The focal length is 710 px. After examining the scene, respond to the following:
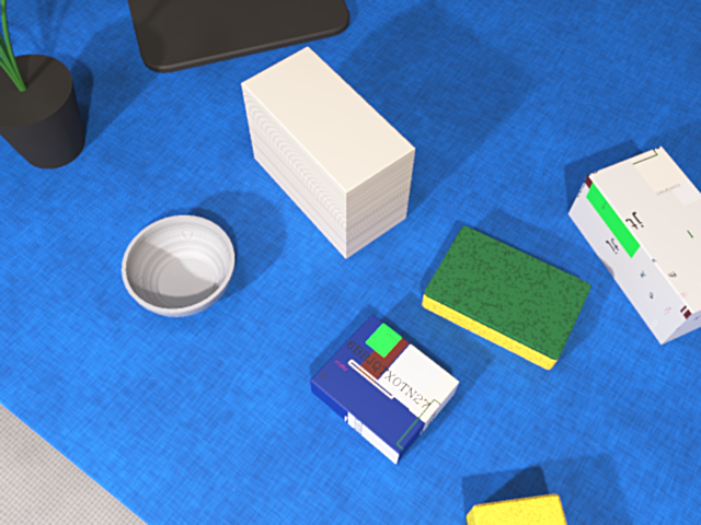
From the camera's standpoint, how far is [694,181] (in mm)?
654

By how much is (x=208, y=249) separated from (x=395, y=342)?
0.592 feet

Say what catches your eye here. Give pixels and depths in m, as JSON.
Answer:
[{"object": "sponge", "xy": [506, 296], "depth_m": 0.565}, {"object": "bowl", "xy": [179, 266], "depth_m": 0.602}, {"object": "box", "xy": [383, 387], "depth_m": 0.524}]

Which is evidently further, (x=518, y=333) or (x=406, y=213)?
(x=406, y=213)

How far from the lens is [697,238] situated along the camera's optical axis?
0.55 metres

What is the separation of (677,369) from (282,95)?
38.2 centimetres

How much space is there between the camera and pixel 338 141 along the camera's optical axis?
21.54 inches

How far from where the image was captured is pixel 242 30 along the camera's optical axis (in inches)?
28.82

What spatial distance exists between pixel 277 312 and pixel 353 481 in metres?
0.15

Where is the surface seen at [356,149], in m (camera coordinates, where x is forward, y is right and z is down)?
(0.543, 0.005, -0.087)

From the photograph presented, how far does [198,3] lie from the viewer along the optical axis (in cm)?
75.1

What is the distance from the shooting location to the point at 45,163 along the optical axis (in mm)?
646

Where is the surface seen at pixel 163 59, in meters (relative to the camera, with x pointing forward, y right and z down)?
(0.711, -0.187, -0.203)

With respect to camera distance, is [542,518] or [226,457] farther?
[226,457]

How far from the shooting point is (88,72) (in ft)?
2.35

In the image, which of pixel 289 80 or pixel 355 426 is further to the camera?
pixel 289 80

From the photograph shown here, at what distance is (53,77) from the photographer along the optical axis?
0.61 meters

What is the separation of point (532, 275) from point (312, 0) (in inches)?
15.27
